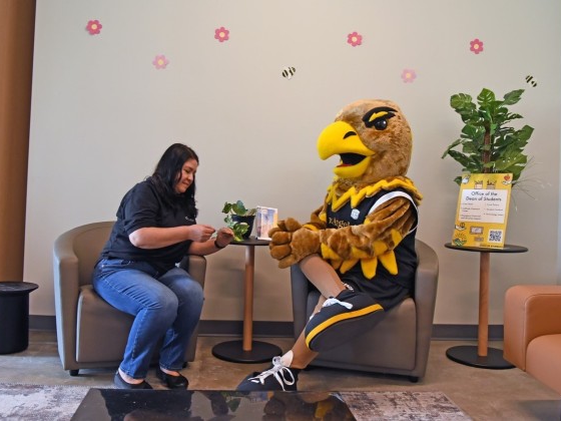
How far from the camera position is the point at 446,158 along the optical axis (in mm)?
3138

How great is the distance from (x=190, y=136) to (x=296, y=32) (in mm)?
907

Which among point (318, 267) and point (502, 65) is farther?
point (502, 65)

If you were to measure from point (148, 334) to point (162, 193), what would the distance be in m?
0.62

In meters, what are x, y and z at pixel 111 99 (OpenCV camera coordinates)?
(-1.01, -0.67, 3.01)

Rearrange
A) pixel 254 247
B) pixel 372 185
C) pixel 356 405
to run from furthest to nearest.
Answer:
pixel 254 247 → pixel 372 185 → pixel 356 405

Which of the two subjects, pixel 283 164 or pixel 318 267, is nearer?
pixel 318 267

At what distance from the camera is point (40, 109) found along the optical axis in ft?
9.75

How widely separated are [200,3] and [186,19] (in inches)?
5.1

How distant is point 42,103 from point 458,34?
2.57 metres

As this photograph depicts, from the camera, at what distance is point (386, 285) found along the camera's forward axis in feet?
7.57

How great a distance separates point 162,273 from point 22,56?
5.90 feet

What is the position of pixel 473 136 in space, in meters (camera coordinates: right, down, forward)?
(1.06, -0.40, 2.77)

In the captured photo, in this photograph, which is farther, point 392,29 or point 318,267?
point 392,29

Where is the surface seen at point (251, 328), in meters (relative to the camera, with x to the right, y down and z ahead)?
(-0.16, 0.65, 2.79)

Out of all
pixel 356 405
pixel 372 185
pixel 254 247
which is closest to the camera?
pixel 356 405

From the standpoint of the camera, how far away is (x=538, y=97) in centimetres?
318

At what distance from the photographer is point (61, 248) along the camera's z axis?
2.33 meters

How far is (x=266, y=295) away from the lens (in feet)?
10.1

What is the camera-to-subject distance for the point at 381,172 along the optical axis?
8.00 ft

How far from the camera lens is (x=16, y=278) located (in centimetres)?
314

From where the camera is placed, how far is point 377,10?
10.2ft

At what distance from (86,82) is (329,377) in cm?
217
